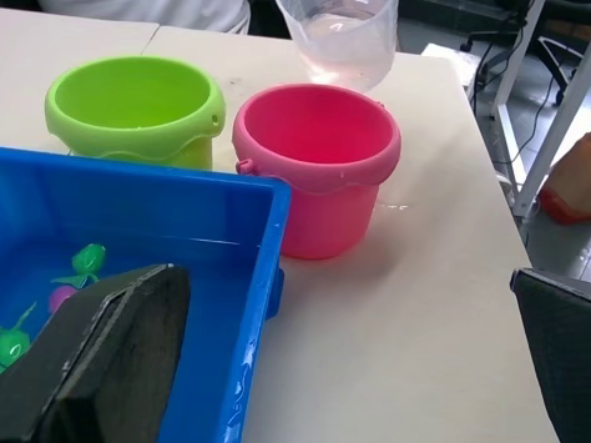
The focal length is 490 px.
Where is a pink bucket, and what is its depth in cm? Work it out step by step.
Location: (321, 137)
Edges: (317, 85), (317, 258)
Size in the image = 258 − 85 = 173 px
True size ≈ 14.1 cm
Depth = focal length × true size / size in the image = 490 × 14.1 / 173 = 39.9 cm
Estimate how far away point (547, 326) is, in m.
0.088
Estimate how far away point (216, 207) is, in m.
0.319
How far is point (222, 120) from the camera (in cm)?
36.2
